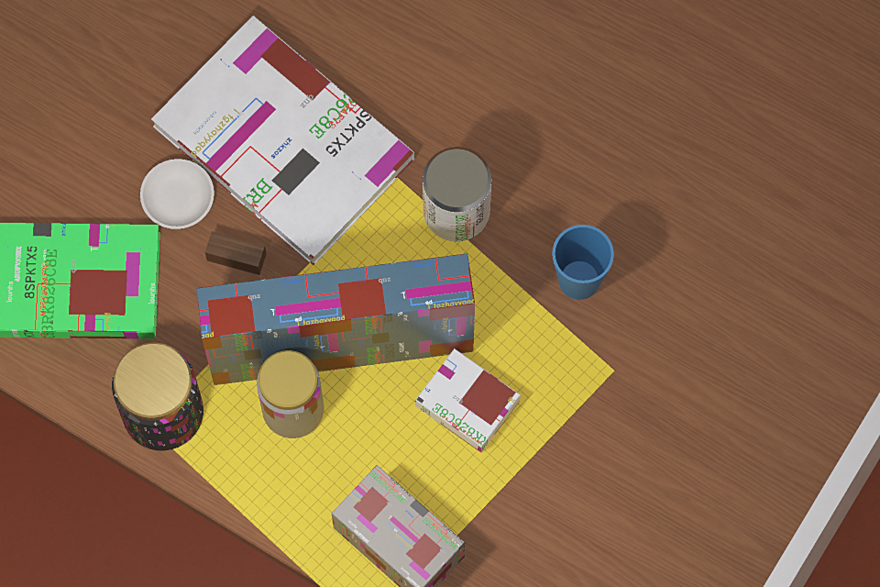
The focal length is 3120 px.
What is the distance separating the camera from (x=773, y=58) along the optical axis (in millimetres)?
3501

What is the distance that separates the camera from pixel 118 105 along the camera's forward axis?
11.433 ft

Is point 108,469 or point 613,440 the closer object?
point 613,440

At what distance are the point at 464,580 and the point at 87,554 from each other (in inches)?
36.24

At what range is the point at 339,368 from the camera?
338.8cm

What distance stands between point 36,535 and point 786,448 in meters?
1.183

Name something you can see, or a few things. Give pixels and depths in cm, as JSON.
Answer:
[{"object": "box", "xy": [467, 400], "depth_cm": 335.2}, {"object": "cup", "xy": [582, 260], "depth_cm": 342.3}]

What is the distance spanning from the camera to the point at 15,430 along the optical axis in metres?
4.154

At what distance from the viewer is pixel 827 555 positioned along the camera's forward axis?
13.464 ft

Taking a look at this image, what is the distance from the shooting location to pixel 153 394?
127.77 inches

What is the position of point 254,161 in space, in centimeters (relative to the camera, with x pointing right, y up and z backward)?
(-20.4, 14.5, -343.6)

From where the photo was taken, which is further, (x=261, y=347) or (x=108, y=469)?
(x=108, y=469)

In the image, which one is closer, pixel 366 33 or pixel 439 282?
pixel 439 282

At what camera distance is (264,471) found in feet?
11.020

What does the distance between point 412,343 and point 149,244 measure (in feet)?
1.035

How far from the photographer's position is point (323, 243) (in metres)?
3.408

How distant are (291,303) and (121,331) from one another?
0.817 ft

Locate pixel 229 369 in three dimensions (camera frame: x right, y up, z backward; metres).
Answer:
(-0.225, -0.081, -3.334)
